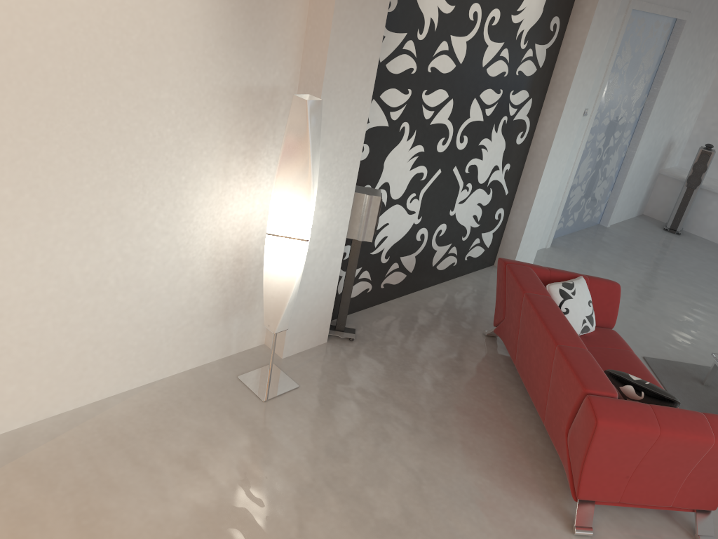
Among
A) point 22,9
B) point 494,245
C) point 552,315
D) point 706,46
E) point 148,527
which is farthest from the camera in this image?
point 706,46

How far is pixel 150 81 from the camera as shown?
288cm

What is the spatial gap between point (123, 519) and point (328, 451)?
43.4 inches

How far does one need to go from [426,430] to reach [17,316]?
2.30 metres

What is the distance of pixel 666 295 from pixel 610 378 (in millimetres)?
3357

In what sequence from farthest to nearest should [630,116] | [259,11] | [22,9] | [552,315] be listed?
[630,116] → [552,315] → [259,11] → [22,9]

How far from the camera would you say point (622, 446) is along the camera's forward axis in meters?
3.06

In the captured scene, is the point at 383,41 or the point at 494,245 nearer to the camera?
the point at 383,41

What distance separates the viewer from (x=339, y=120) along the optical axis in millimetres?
3544

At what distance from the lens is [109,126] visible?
2.84m

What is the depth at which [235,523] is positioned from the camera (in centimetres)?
292

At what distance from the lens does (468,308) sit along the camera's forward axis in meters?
5.24

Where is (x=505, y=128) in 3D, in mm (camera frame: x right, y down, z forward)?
(1228, -1181, 5197)

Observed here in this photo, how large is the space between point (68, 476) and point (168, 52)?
2.07 metres

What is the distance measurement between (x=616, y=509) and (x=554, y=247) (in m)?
3.87

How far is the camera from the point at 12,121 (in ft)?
8.36

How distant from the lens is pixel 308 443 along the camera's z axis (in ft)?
11.4

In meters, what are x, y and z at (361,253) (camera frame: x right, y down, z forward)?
(0.02, -0.12, 4.57)

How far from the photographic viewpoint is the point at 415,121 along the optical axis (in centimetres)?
434

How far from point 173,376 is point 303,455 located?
3.22 feet

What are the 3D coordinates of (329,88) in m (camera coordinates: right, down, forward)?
(-0.16, -0.99, 3.39)

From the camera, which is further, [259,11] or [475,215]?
[475,215]

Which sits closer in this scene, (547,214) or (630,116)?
(547,214)
